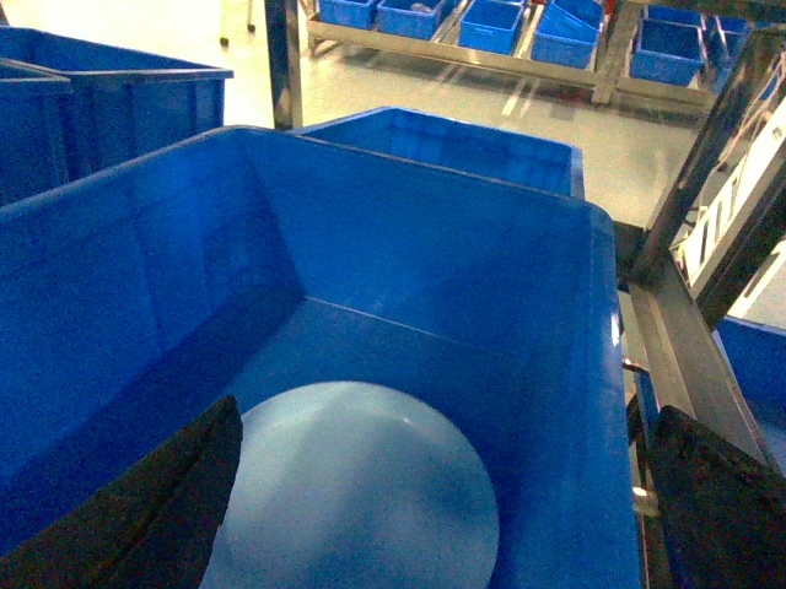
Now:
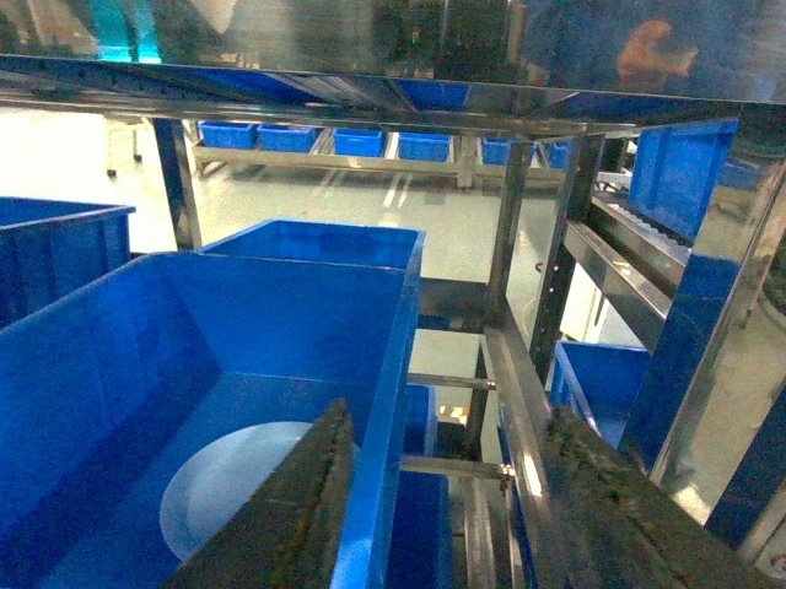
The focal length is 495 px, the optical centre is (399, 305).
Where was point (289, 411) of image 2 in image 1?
[387, 370]
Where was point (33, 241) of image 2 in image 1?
[114, 94]
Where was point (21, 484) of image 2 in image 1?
[29, 422]
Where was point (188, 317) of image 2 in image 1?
[273, 218]
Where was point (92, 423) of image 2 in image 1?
[136, 345]
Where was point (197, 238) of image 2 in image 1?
[297, 119]
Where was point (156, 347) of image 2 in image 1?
[229, 253]
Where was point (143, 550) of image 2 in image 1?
hidden
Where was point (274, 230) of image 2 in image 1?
[389, 120]
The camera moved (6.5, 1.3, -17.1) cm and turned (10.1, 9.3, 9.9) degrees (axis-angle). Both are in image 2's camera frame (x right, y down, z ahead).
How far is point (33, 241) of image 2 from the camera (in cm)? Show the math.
Same point in image 1: (114, 94)
Lens distortion: small
Corrected for the turn = (114, 94) rotated by (-10.1, -9.3, -9.9) degrees = (-14, 233)
Parallax in x = -14 - 33 = -47 px
Pixels from centre = -14 - 399 = -413 px
Depth = (focal length * move right - pixels from centre * move ahead) / parallax = (495 * 6.5 - (-413) * (-17.1)) / (-47) = (3217.5 - 7062.3) / (-47) = -3844.8 / (-47) = 81.8 cm
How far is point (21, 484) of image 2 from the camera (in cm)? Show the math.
Same point in image 1: (29, 422)
Lens distortion: small
Corrected for the turn = (29, 422) rotated by (-10.1, -9.3, -9.9) degrees = (-111, 634)
Parallax in y = 634 - 484 = 150 px
Pixels from centre = 634 - 305 = 329 px
Depth = (focal length * move down - pixels from centre * move ahead) / parallax = (495 * 1.3 - 329 * (-17.1)) / 150 = (643.5 - (-5625.9)) / 150 = 6269.4 / 150 = 41.8 cm
